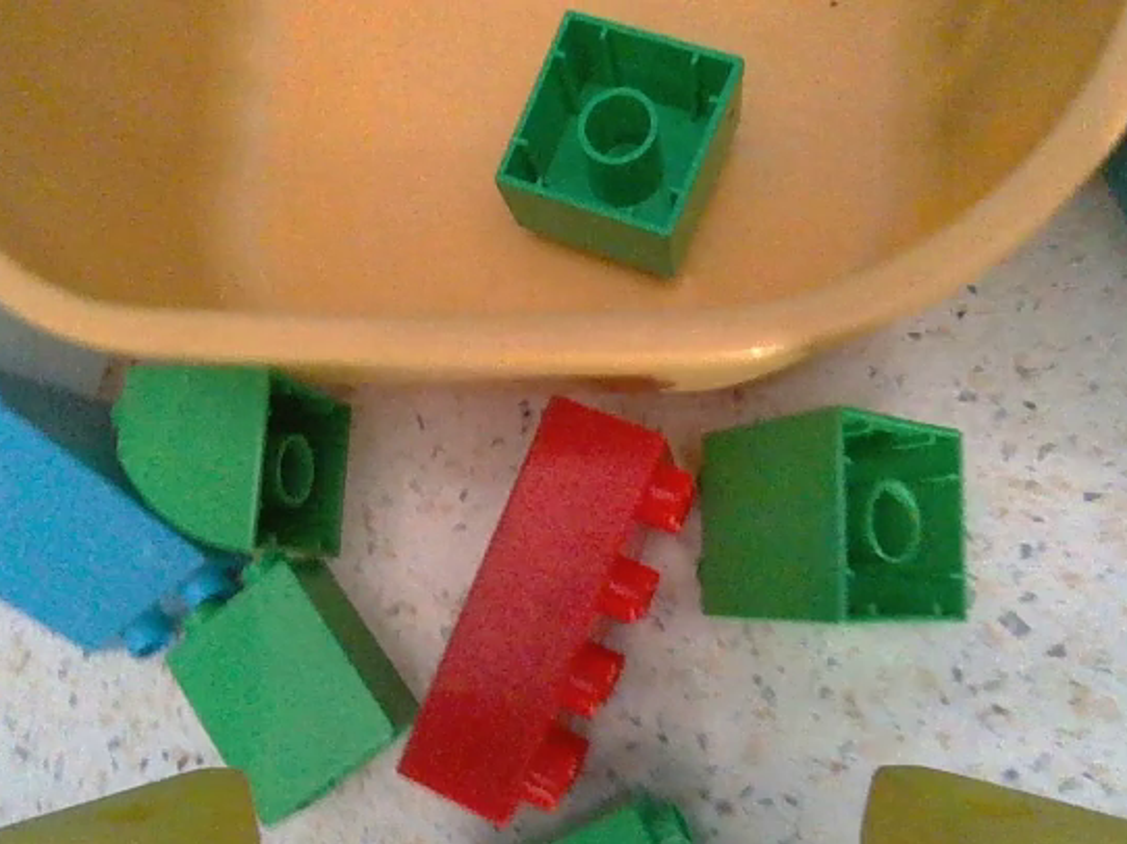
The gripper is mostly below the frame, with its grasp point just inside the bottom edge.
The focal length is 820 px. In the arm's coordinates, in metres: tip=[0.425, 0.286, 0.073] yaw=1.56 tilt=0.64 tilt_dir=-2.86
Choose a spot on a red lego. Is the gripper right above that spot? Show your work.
Red lego: pixel (527, 664)
Where the gripper would land: (622, 742)
Gap right in the picture: about -0.011 m
Gap up in the picture: about 0.016 m
Picture right, in the arm's axes = (cos(yaw), sin(yaw)) = (cos(1.56), sin(1.56)) = (0.011, 1.000)
Picture up, in the arm's axes = (-sin(yaw), cos(yaw)) = (-1.000, 0.011)
Move = gap right * picture right + gap up * picture up = -0.011 * (0.011, 1.000) + 0.016 * (-1.000, 0.011) = (-0.016, -0.011) m
Goal = tip + move = (0.425, 0.286) + (-0.016, -0.011) = (0.409, 0.275) m
Length of the move = sqrt((-0.016)^2 + (-0.011)^2) = 0.019 m
Lined up (within 0.02 m)? 0.019 < 0.02, so yes
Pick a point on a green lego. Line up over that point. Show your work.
Green lego: pixel (614, 156)
Where the gripper would land: (622, 742)
Gap right in the picture: about 0.005 m
Gap up in the picture: about 0.097 m
Picture right, in the arm's axes = (cos(yaw), sin(yaw)) = (cos(1.56), sin(1.56)) = (0.011, 1.000)
Picture up, in the arm's axes = (-sin(yaw), cos(yaw)) = (-1.000, 0.011)
Move = gap right * picture right + gap up * picture up = 0.005 * (0.011, 1.000) + 0.097 * (-1.000, 0.011) = (-0.097, 0.006) m
Goal = tip + move = (0.425, 0.286) + (-0.097, 0.006) = (0.328, 0.292) m
Length of the move = sqrt((-0.097)^2 + 0.006^2) = 0.097 m
Lined up already (within 0.02 m)? 0.097 >= 0.02, so no
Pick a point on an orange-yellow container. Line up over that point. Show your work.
Orange-yellow container: pixel (171, 177)
Where the gripper would land: (622, 742)
Gap right in the picture: about -0.083 m
Gap up in the picture: about 0.108 m
Picture right, in the arm's axes = (cos(yaw), sin(yaw)) = (cos(1.56), sin(1.56)) = (0.011, 1.000)
Picture up, in the arm's axes = (-sin(yaw), cos(yaw)) = (-1.000, 0.011)
Move = gap right * picture right + gap up * picture up = -0.083 * (0.011, 1.000) + 0.108 * (-1.000, 0.011) = (-0.109, -0.082) m
Goal = tip + move = (0.425, 0.286) + (-0.109, -0.082) = (0.316, 0.204) m
Length of the move = sqrt((-0.109)^2 + (-0.082)^2) = 0.136 m
Lined up already (within 0.02 m)? 0.136 >= 0.02, so no
